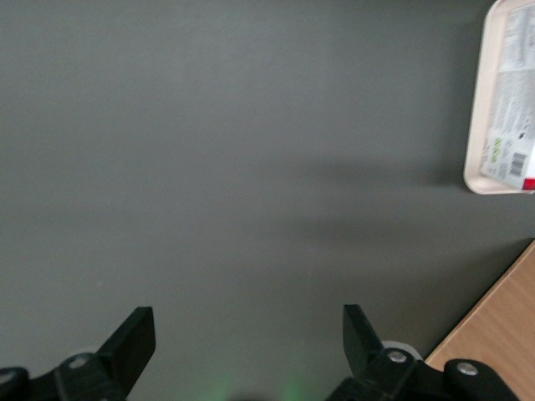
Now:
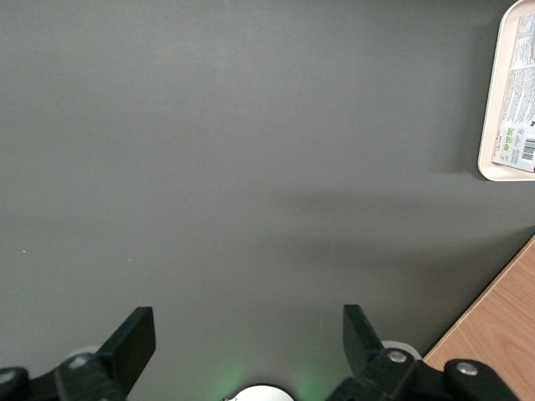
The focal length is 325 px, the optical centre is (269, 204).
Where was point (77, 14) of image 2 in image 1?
[13, 26]
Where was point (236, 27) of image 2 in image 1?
[191, 35]
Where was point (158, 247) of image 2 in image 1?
[128, 270]
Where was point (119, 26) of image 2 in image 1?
[62, 38]
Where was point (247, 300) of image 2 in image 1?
[225, 320]
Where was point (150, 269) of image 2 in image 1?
[121, 292]
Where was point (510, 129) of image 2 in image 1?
[498, 139]
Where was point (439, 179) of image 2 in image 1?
[422, 192]
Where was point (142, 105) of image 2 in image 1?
[96, 124]
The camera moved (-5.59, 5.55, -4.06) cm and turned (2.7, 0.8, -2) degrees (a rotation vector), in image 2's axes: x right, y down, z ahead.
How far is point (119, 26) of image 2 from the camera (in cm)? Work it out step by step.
In image 1: (62, 38)
Lens distortion: small
With the camera's turn undone = (62, 38) rotated by (-2.7, -0.8, 2) degrees = (66, 48)
Shift in x = 66 - 119 = -53 px
Pixels from centre = 66 - 269 = -203 px
Depth = (focal length * move right - pixels from centre * move ahead) / shift = (325 * (-5.59) - (-203) * (-4.06)) / (-53) = (-1816.75 - 824.18) / (-53) = -2640.93 / (-53) = 49.8 cm
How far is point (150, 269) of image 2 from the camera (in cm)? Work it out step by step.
In image 1: (121, 292)
Lens distortion: small
With the camera's turn undone = (121, 292) rotated by (-2.7, -0.8, 2) degrees = (110, 304)
Shift in x = 110 - 150 = -40 px
Pixels from centre = 110 - 269 = -159 px
Depth = (focal length * move right - pixels from centre * move ahead) / shift = (325 * (-5.59) - (-159) * (-4.06)) / (-40) = (-1816.75 - 645.54) / (-40) = -2462.29 / (-40) = 61.6 cm
